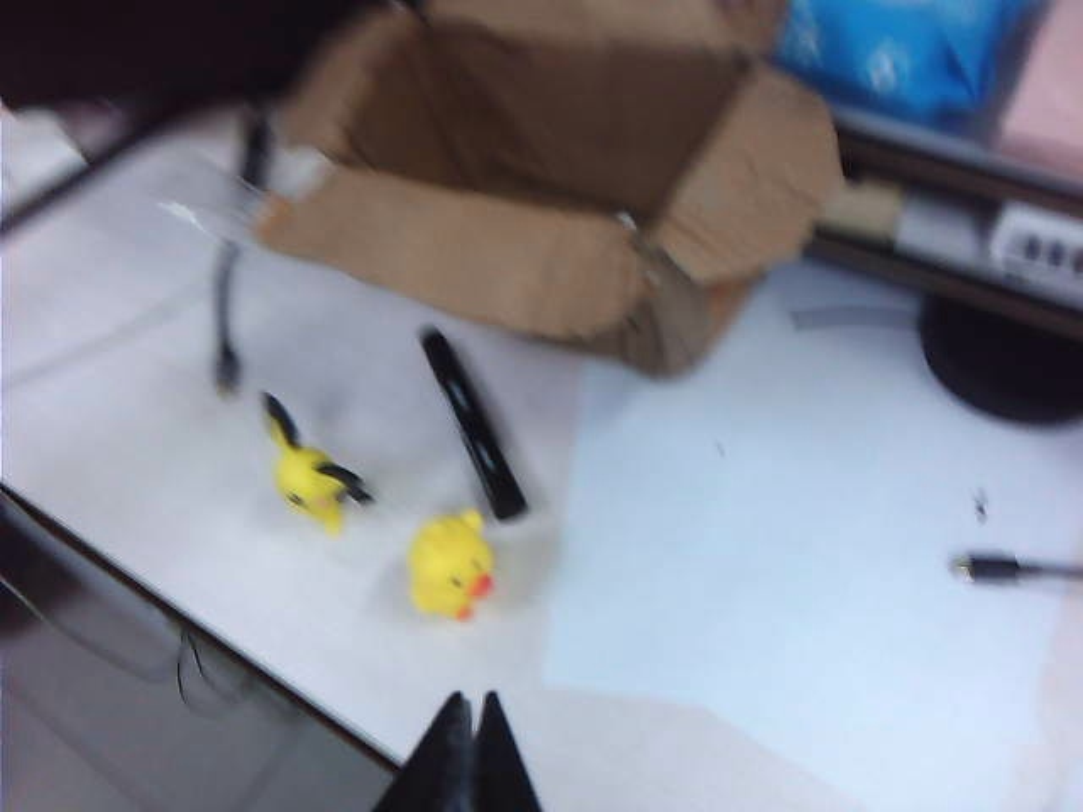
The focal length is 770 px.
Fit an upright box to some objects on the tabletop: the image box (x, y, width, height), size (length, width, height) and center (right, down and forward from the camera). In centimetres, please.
1. yellow pikachu figurine: [408, 509, 86, 112]; [4.2, 3.1, 5.0]; [-4.1, 7.9, 36.0] cm
2. yellow pikachu figurine: [262, 392, 110, 143]; [6.4, 2.7, 5.7]; [-11.2, 4.4, 38.9] cm

